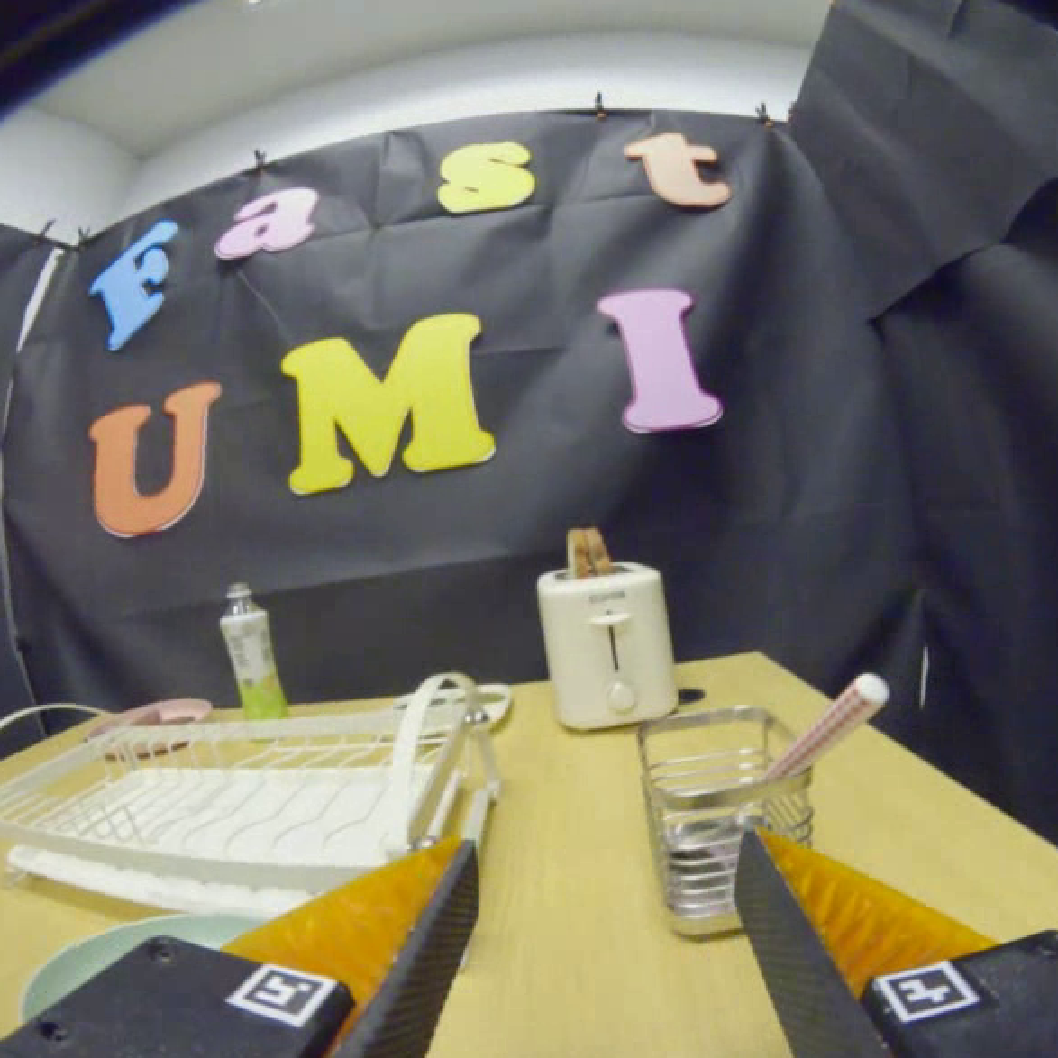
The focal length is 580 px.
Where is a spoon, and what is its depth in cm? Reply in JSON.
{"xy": [829, 725], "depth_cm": 18.9}
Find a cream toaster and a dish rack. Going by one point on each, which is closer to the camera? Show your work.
Cream toaster: pixel (608, 644), depth ≈ 54.0 cm
Dish rack: pixel (217, 802), depth ≈ 38.1 cm
Compare the depths: 38.1 < 54.0
Closer to the camera: dish rack
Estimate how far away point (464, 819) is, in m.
0.371
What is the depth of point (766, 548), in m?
0.910
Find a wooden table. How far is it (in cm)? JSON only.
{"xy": [577, 1019], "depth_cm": 17.7}
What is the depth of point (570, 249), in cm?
84.7
